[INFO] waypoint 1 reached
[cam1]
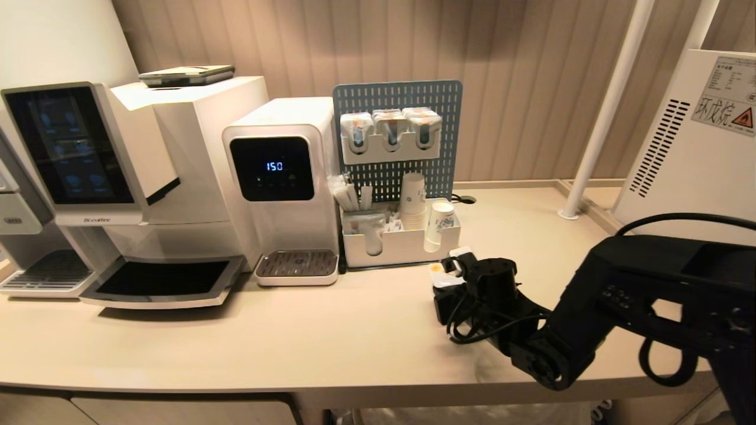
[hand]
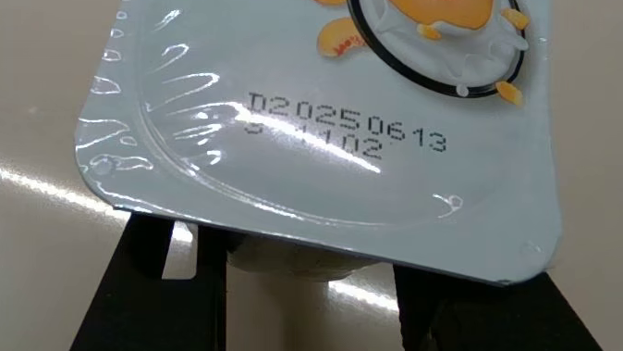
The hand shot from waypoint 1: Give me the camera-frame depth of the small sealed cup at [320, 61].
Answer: 8.2 centimeters
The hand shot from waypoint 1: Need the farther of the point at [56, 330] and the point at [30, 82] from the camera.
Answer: the point at [30, 82]
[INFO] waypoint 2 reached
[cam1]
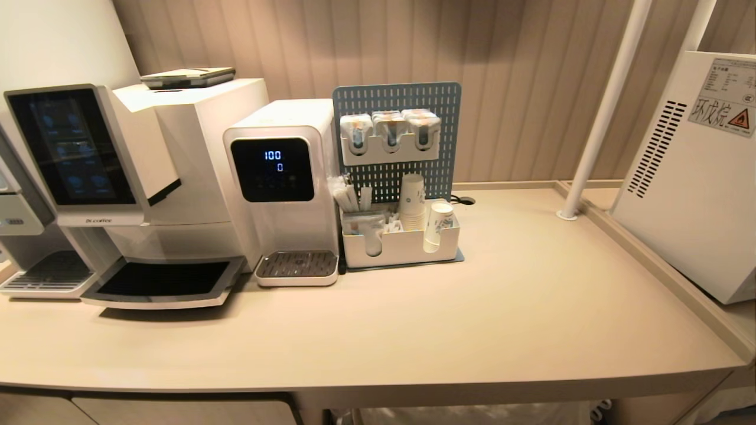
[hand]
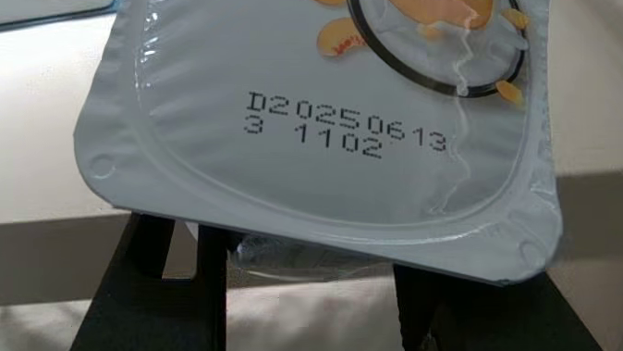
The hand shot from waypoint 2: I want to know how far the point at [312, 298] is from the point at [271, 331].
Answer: 6.0 centimeters
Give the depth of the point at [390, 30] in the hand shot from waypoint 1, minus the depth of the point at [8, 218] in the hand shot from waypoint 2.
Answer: -30.9 centimeters
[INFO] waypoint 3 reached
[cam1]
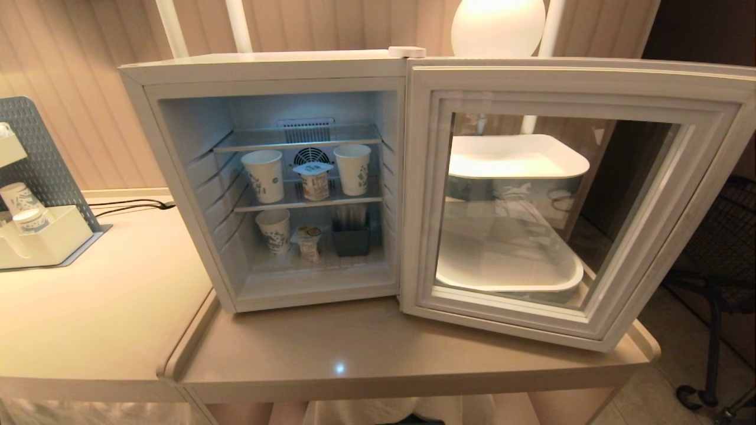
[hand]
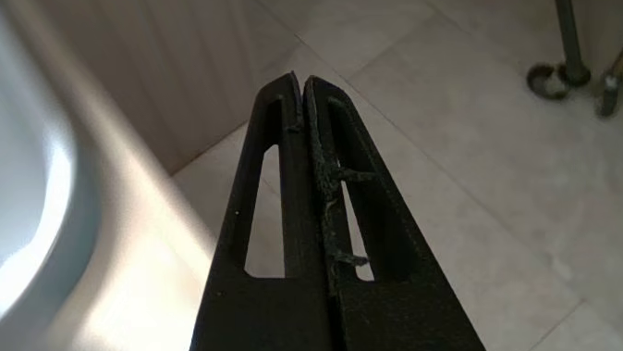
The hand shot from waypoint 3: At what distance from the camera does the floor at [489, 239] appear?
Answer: 130.0 centimeters
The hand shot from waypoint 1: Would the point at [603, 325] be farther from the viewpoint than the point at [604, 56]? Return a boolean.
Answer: false
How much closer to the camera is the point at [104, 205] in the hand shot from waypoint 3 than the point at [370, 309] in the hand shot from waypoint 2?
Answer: 27.6 centimeters
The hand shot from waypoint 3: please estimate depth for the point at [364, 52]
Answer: 150.0 centimeters
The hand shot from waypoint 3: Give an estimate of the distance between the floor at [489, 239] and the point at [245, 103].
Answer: 60.3 centimeters
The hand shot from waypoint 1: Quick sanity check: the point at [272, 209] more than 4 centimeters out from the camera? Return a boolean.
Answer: true
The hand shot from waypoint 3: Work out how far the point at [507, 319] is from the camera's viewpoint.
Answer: 123.6 centimeters
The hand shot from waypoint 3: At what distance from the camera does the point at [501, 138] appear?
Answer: 139.1 centimeters
